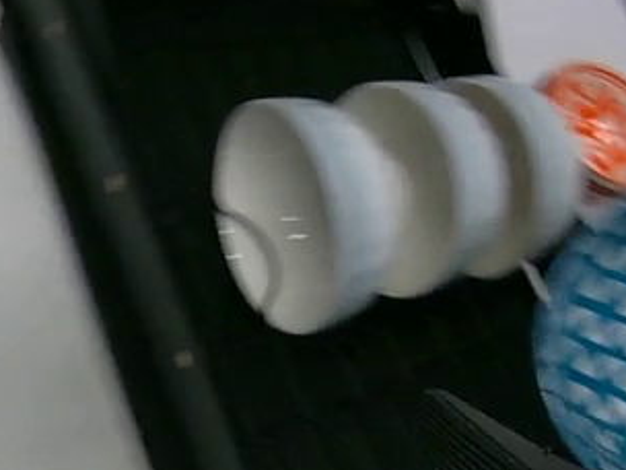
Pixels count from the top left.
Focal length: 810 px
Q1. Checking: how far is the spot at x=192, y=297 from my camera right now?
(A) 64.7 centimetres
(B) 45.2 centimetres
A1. B

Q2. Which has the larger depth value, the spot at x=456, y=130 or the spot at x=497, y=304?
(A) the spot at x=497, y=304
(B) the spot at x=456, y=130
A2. A

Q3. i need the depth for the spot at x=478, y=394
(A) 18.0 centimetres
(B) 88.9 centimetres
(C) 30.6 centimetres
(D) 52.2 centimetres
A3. D

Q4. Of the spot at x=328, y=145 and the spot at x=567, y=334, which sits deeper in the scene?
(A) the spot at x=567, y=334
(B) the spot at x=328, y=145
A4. B

